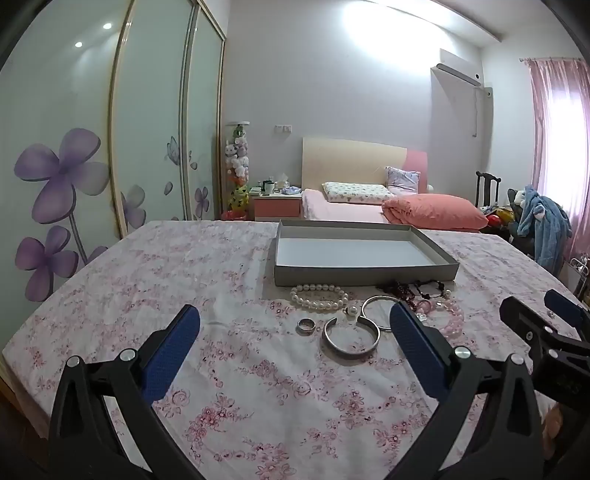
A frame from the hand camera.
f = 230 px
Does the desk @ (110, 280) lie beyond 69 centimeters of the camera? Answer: no
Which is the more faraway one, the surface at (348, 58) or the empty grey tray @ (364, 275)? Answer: The surface at (348, 58) is farther.
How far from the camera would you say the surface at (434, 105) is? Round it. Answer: That's 206 centimeters.
